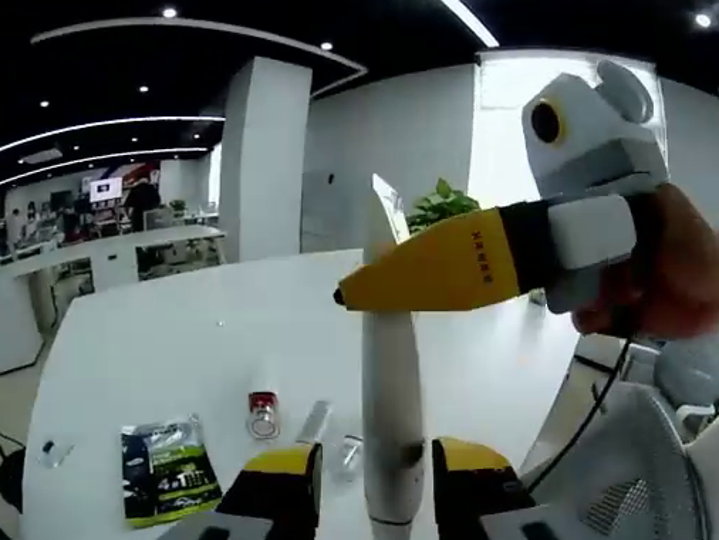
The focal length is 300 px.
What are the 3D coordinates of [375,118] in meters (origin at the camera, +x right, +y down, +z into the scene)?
(0.163, -1.679, 3.016)

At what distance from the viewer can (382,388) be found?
9.9cm

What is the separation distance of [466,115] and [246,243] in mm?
2365

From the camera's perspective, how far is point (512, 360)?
496 mm

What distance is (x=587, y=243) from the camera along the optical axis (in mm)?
69

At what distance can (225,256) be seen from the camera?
113.04 inches

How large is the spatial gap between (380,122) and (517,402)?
124.95 inches

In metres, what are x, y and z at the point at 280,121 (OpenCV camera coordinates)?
(-0.771, -1.468, 2.618)

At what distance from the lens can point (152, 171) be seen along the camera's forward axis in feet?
15.22

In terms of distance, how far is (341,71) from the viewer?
9.735 feet

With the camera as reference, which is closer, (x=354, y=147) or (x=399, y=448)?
(x=399, y=448)

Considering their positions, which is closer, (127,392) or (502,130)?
(127,392)

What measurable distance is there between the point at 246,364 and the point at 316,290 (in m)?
0.42

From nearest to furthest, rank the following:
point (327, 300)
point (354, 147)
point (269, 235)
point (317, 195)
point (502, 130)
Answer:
point (327, 300), point (502, 130), point (269, 235), point (354, 147), point (317, 195)

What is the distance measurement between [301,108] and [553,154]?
3132 mm

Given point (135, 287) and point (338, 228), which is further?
point (338, 228)

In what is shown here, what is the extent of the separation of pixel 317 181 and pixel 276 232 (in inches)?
42.40

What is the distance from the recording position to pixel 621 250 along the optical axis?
6.3cm

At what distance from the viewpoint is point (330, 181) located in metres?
3.51

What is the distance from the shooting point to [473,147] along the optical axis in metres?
2.37

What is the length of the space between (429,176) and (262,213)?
1625 mm

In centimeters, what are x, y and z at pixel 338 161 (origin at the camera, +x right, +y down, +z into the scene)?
(-24.8, -129.1, 339.1)

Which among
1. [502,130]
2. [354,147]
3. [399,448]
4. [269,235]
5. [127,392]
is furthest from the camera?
[354,147]
